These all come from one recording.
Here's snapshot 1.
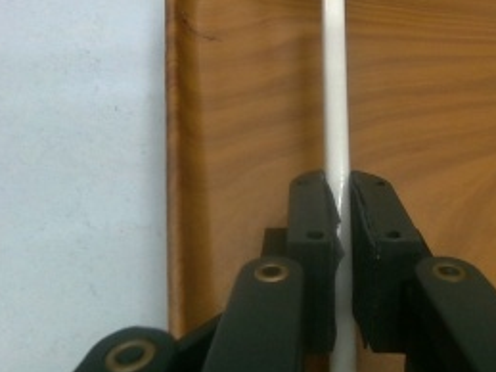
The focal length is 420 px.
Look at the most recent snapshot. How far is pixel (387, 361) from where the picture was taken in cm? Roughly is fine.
8 cm
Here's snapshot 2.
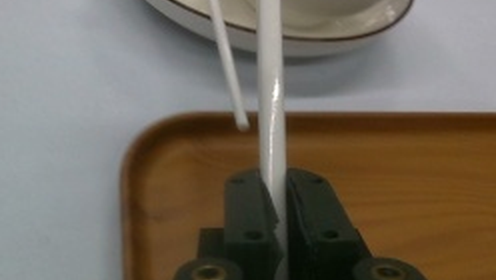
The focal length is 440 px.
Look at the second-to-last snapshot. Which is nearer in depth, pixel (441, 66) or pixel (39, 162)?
pixel (39, 162)
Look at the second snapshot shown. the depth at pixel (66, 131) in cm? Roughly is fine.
18 cm
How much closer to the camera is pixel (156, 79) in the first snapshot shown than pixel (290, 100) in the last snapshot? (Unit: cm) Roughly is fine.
9 cm
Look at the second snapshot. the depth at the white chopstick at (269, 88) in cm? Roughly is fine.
10 cm
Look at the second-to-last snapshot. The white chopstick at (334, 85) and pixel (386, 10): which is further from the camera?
pixel (386, 10)
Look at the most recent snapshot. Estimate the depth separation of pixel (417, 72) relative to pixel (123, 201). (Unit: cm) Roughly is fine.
12 cm
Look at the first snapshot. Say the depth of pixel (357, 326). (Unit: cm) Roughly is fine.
8 cm
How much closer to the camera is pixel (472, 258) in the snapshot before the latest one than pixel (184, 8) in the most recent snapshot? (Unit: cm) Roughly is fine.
10 cm
